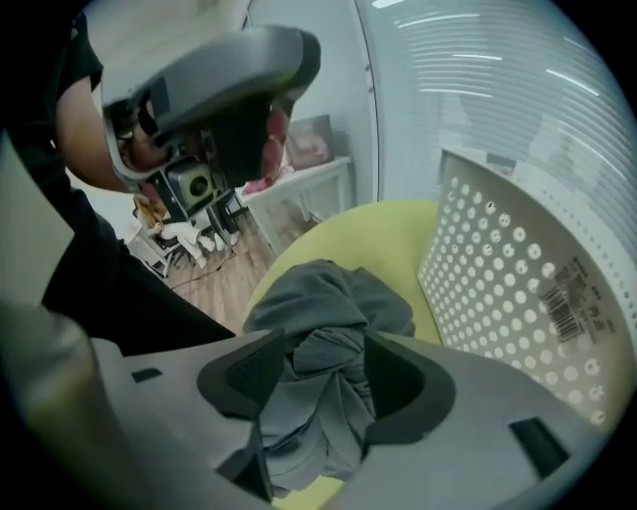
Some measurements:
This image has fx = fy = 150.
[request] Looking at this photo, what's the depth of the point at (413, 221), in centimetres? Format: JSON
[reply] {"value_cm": 34.6}
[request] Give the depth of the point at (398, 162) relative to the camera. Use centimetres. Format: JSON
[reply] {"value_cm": 55.1}
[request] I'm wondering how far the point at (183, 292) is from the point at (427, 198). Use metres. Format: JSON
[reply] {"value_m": 2.269}
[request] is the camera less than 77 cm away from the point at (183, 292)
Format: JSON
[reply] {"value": false}
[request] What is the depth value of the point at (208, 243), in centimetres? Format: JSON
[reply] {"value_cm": 144.8}
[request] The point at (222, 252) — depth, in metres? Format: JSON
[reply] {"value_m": 1.647}
